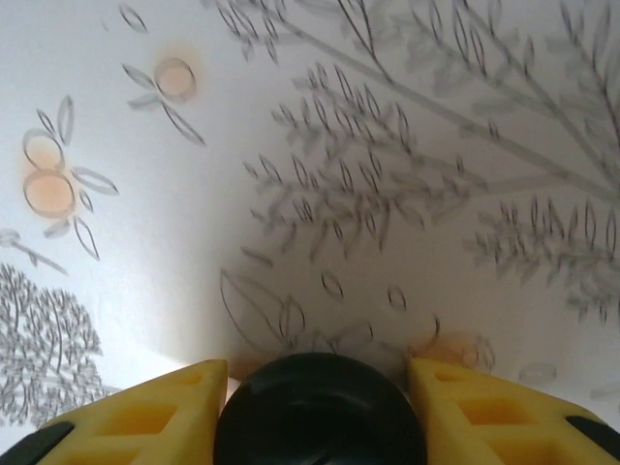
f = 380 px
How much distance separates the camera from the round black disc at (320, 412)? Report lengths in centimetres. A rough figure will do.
8
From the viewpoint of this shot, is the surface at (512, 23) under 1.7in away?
no
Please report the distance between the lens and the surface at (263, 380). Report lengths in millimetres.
83
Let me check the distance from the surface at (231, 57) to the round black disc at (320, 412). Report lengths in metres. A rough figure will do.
0.08
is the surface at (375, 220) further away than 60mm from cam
yes
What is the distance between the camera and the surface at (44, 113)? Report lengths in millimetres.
85
